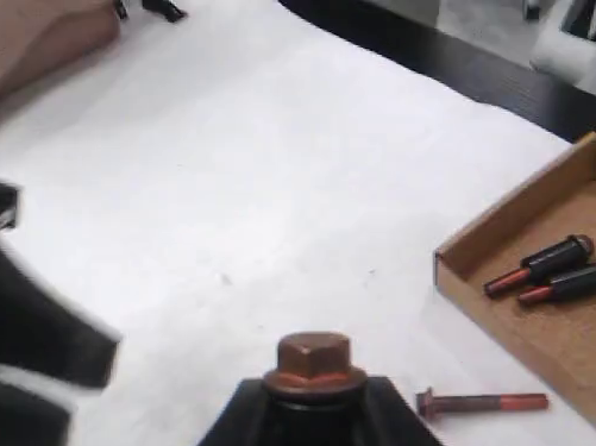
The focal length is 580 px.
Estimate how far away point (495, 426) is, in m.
0.336
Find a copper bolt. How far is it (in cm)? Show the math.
Location: (431, 404)
Endpoints: (416, 403), (547, 403)
Size in pixels = 547 - 416 = 131 px
Actual size ≈ 7.4 cm
Distance from the camera = focal length · actual size / size in pixels = 580 · 7.4 / 131 = 32.8 cm
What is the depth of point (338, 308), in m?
0.399
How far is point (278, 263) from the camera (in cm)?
43.0
